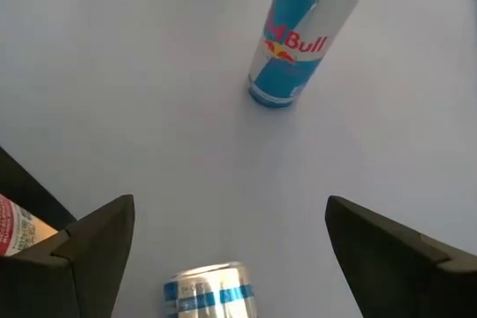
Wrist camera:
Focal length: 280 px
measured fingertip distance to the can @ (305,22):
143 mm
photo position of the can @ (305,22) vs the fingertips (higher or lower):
higher
